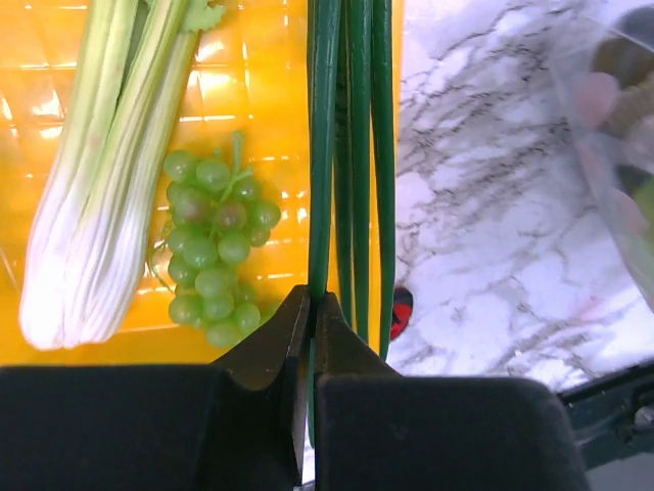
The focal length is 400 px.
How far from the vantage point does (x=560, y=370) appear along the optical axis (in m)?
0.390

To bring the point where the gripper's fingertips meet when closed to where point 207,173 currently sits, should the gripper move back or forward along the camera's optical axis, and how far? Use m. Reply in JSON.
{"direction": "forward", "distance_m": 0.067}

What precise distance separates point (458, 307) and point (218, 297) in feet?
0.656

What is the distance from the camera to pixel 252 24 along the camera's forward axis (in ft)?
0.711

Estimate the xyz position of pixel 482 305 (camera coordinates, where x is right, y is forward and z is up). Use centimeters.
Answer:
(12.9, 33.6, -4.6)

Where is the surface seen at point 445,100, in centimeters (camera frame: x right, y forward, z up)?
(7.4, 25.6, 9.6)

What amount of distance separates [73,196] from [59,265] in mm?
38

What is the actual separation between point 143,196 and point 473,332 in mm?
281

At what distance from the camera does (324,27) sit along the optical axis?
103 millimetres

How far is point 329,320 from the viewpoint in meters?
0.108

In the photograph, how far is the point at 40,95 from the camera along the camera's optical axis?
0.214 meters

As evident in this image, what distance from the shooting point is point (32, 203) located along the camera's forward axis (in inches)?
9.31

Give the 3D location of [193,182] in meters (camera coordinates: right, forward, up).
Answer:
(-0.075, 0.220, 0.037)

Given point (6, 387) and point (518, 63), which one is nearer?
point (6, 387)

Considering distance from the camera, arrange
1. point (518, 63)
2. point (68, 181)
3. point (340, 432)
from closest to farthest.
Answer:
point (340, 432) → point (68, 181) → point (518, 63)

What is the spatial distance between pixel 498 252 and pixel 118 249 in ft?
0.881

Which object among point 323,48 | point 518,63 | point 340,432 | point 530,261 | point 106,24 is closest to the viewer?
point 340,432

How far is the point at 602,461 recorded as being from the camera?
0.469m

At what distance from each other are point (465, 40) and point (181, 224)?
20.3 centimetres

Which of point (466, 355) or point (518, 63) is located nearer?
point (518, 63)

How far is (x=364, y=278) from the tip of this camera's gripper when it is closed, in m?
0.021

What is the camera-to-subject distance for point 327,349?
3.49 inches

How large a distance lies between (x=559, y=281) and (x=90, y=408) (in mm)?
376

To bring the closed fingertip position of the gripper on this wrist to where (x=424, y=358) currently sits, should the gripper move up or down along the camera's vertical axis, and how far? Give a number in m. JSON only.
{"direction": "down", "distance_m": 0.076}

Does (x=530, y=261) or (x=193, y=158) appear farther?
(x=530, y=261)

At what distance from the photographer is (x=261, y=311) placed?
27.8 centimetres

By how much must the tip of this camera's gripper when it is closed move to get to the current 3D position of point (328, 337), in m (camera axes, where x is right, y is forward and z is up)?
(0.006, -0.053, -0.002)
